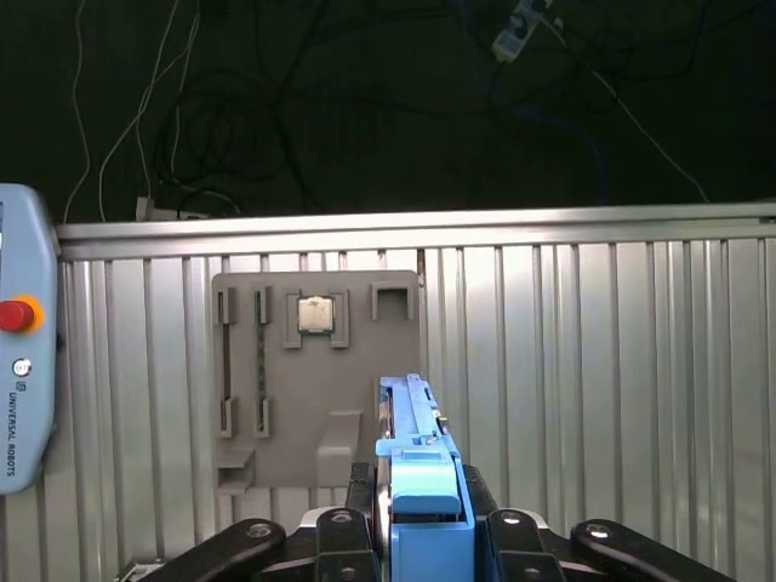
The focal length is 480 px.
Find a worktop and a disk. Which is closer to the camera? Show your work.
Worktop: pixel (606, 364), depth: about 49.9 cm
Disk: pixel (417, 424), depth: about 16.9 cm
Depths: 16.9 < 49.9
Closer: disk
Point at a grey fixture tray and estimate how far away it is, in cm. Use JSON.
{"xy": [317, 388], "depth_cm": 48.4}
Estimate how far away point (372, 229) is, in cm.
49.2
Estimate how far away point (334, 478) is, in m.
0.346
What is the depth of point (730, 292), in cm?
50.2
